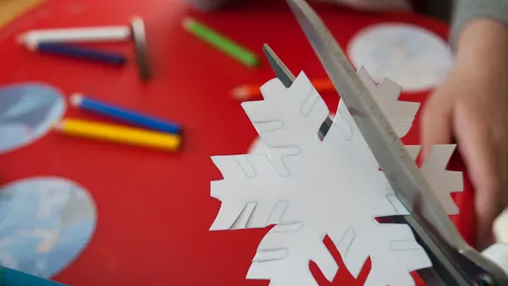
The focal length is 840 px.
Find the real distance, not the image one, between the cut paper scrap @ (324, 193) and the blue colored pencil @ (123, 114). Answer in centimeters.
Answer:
roughly 27.1 centimeters
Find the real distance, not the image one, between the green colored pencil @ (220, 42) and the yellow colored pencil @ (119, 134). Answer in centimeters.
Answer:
roughly 13.5 centimeters
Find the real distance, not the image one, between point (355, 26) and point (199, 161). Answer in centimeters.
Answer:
roughly 21.0 centimeters
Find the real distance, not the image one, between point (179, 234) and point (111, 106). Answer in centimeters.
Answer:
roughly 13.9 centimeters
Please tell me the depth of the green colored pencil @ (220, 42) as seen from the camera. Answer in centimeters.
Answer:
roughly 72.3 centimeters
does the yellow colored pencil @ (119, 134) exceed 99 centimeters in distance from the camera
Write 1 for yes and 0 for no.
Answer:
0
